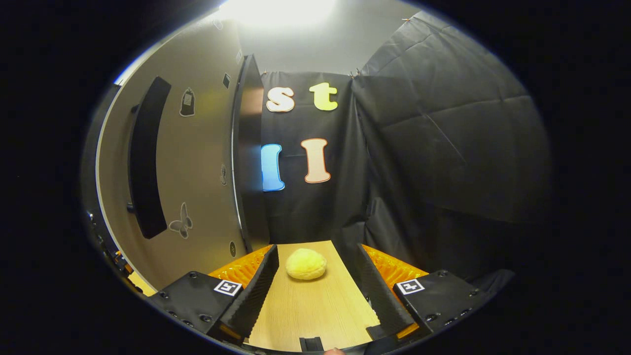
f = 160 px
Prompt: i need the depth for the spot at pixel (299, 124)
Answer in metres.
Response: 0.817 m

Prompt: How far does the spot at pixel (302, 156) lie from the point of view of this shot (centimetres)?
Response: 82.5 cm

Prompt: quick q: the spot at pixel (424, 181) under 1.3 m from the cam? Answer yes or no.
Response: yes

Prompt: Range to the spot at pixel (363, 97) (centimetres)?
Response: 84.9 cm

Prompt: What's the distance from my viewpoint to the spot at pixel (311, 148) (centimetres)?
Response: 82.3 cm

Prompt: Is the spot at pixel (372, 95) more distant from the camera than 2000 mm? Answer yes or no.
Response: no

